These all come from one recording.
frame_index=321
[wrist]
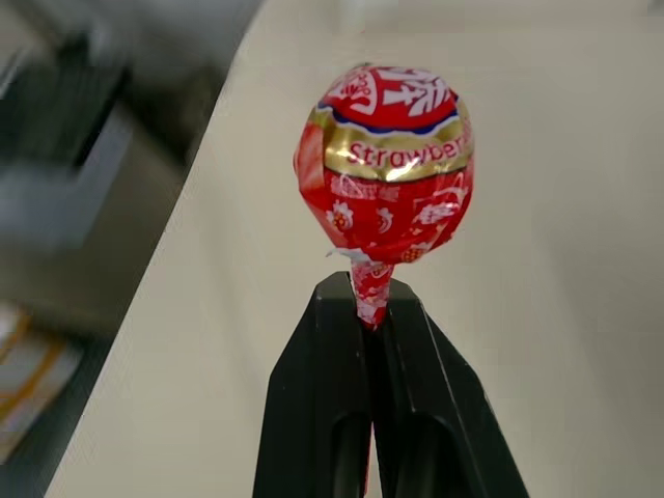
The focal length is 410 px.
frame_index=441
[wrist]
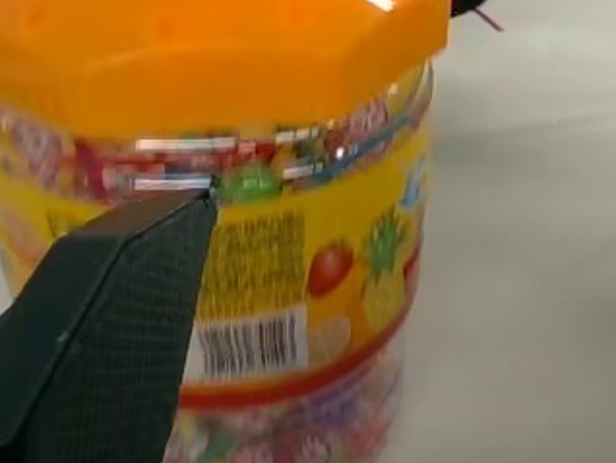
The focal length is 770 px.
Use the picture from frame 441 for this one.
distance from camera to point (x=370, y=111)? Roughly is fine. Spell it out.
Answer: eighteen centimetres
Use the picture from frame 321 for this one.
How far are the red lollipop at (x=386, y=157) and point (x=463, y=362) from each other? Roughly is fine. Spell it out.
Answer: three centimetres
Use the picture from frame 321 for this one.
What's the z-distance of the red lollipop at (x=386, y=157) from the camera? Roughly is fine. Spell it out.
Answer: six centimetres
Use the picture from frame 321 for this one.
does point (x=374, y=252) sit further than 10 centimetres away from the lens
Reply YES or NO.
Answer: NO
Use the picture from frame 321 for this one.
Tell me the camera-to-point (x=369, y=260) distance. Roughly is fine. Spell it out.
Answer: seven centimetres
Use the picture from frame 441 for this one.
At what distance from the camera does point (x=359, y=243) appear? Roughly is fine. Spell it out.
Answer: twenty centimetres
